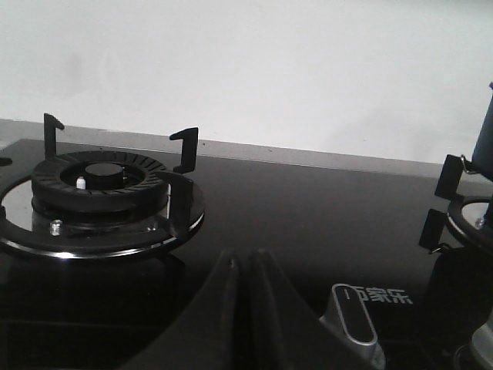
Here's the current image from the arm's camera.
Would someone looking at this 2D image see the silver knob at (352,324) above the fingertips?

no

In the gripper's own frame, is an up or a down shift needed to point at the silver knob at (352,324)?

down

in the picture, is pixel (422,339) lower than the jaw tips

yes

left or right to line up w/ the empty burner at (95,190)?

left

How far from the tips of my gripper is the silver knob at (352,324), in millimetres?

90 mm

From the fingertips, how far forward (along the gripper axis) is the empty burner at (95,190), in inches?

8 in

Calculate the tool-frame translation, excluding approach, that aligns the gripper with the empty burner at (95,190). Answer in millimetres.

left: 121 mm; down: 53 mm

